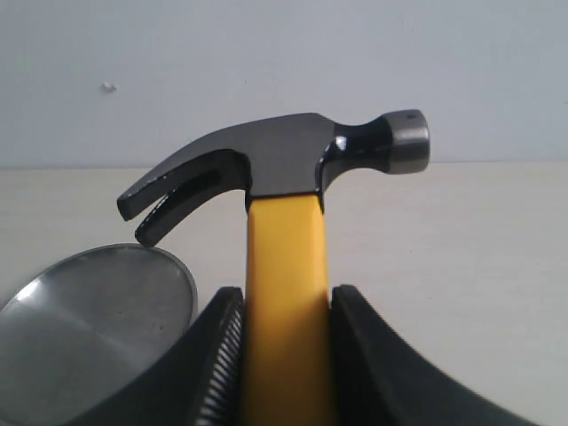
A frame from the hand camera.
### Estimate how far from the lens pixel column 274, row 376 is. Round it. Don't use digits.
Nine centimetres.

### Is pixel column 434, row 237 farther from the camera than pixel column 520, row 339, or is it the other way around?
Pixel column 434, row 237.

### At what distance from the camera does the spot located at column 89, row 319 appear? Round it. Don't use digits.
Forty-five centimetres.

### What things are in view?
A hammer, a round grey object, black gripper fingers, a pale surface and a wall.

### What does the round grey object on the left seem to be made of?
It seems to be made of metal.

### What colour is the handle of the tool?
The handle is yellow-orange.

